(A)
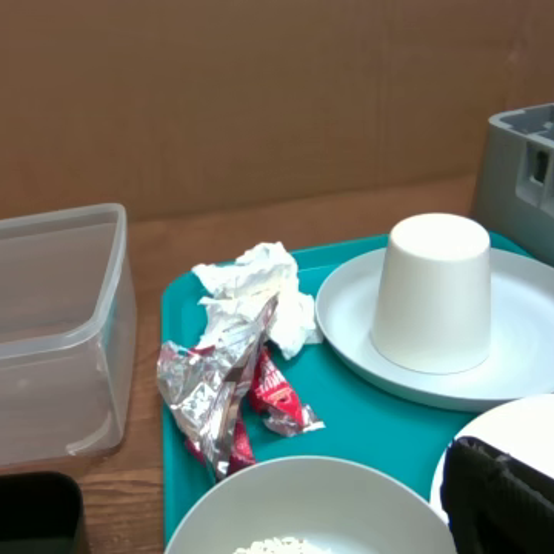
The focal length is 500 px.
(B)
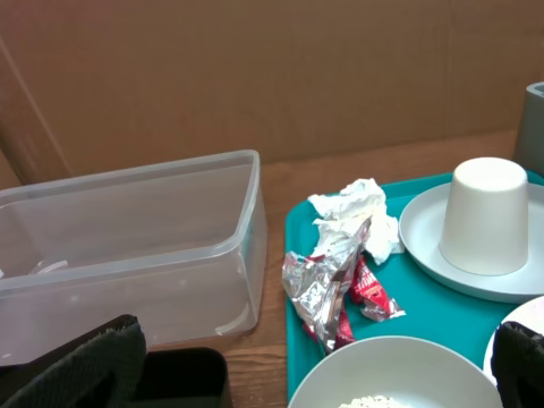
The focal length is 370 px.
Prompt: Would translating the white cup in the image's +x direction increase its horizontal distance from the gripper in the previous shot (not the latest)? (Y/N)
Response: Y

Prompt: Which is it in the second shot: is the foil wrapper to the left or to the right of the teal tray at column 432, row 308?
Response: left

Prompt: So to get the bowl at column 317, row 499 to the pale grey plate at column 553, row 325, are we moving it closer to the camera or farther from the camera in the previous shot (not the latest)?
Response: farther

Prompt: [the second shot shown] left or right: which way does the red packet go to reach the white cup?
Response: right

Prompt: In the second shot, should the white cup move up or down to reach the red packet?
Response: down

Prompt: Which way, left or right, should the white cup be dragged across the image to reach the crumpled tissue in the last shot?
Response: left

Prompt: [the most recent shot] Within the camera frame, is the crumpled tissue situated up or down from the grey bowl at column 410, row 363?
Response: up

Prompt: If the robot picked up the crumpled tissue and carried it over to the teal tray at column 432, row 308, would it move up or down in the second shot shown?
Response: down

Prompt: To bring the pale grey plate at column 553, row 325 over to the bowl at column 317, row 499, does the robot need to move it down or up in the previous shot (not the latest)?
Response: down

